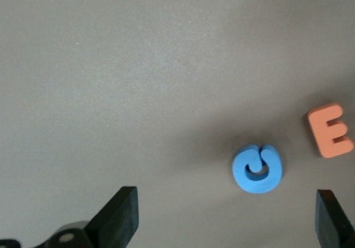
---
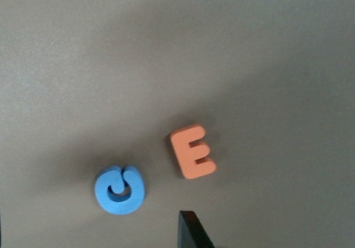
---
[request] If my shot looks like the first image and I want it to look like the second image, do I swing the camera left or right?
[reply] Right.
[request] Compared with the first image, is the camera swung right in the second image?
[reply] Yes.
